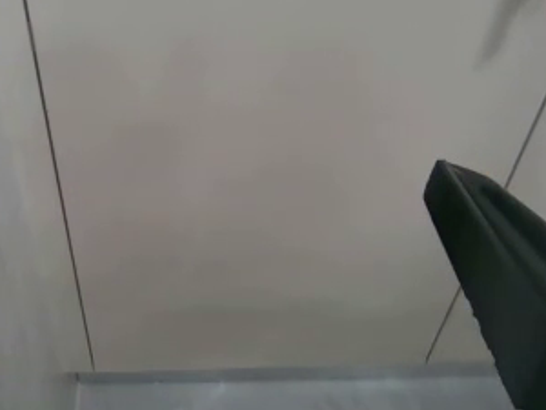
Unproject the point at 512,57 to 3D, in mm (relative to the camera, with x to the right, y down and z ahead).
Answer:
(170, -107, 467)

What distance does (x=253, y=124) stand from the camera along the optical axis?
1.529ft

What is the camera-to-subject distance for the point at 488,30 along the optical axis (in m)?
0.448

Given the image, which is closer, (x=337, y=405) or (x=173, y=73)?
(x=173, y=73)

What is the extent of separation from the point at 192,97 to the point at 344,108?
119mm

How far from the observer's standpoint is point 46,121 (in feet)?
1.409

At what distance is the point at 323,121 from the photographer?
476 mm

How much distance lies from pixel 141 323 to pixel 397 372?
14.37 inches

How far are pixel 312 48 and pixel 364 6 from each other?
4.3 cm

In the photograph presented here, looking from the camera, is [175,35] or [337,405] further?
[337,405]

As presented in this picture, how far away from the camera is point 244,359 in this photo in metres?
0.698

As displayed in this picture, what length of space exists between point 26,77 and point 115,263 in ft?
0.692

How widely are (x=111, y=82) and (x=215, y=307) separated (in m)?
0.287

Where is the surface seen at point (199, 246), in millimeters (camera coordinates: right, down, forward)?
(-70, 39, 551)

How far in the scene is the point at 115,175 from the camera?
0.475m

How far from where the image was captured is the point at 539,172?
0.554 m

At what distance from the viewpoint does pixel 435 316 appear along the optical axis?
689mm

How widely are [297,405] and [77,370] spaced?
28.2 centimetres

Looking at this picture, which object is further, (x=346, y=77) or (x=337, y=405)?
(x=337, y=405)

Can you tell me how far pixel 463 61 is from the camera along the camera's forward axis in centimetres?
46.2

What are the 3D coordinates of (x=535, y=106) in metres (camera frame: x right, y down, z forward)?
(0.201, -0.077, 0.504)
